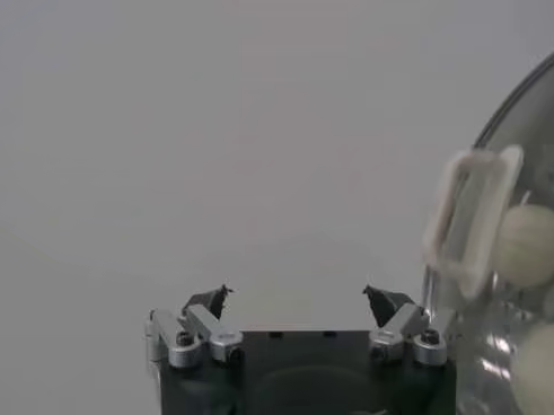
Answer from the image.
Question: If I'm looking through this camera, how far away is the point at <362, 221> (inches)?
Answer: It's roughly 24 inches from the lens.

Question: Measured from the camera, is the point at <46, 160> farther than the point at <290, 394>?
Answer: yes

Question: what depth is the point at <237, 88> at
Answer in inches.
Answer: 23 inches, roughly.

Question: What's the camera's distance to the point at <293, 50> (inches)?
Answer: I'd say 23 inches.

